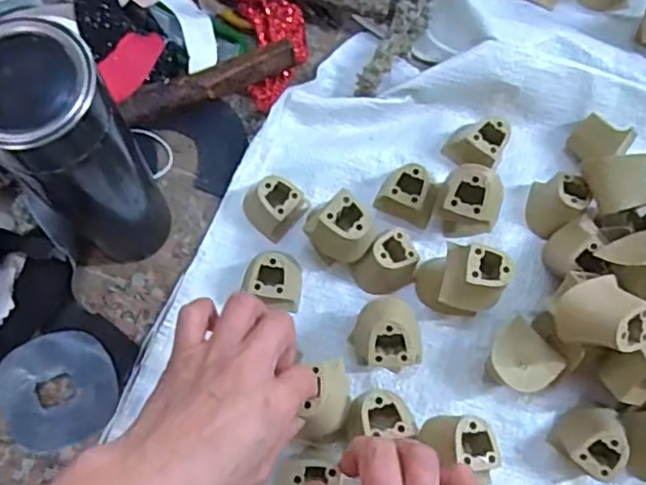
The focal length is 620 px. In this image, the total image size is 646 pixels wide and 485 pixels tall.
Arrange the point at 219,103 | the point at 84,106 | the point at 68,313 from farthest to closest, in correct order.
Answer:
the point at 219,103, the point at 68,313, the point at 84,106

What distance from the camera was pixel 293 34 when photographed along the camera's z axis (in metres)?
0.52

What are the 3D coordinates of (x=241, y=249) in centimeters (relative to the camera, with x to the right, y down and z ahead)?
(-6.4, 0.6, 48.4)

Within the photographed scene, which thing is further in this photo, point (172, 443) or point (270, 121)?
point (270, 121)

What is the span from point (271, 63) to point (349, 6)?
82 mm

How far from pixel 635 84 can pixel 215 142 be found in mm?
336

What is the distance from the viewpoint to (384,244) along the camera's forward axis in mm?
453

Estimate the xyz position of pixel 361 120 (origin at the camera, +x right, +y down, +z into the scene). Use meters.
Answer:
(0.031, -0.101, 0.517)

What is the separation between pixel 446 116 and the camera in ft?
1.70

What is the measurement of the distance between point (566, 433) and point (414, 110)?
270mm

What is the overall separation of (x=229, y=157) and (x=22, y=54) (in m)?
0.24

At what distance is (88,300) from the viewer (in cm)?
46.3

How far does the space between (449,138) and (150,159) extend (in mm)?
241

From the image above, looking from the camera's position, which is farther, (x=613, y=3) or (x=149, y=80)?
(x=613, y=3)

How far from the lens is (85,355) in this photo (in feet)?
1.45

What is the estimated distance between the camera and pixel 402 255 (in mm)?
451

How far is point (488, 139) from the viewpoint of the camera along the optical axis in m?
0.48

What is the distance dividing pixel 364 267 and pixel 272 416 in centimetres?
17.7

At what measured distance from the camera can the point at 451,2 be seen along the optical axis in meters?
0.53

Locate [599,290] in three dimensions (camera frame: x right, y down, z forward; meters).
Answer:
(0.171, 0.030, 0.397)

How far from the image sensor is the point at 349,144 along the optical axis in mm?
503

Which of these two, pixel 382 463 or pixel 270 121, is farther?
pixel 270 121

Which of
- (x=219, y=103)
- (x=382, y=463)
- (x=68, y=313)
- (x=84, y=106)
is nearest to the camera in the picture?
(x=84, y=106)
